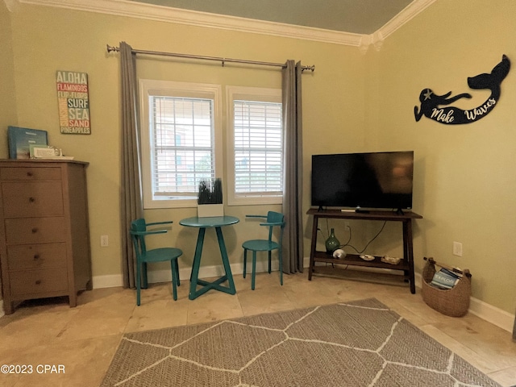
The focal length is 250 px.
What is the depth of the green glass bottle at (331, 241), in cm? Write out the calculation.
Endpoints: (331, 228), (331, 254)
True size: about 30.9 cm
Size in the image = 254 - 228 = 26 px
Distance from the camera = focal length * true size / size in the image = 250 * 30.9 / 26 = 297.1 cm
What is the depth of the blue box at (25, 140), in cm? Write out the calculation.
Endpoints: (7, 142), (48, 142)
True size: about 36.7 cm
Size in the image = 48 - 7 = 41 px
Distance from the camera = focal length * true size / size in the image = 250 * 36.7 / 41 = 223.8 cm
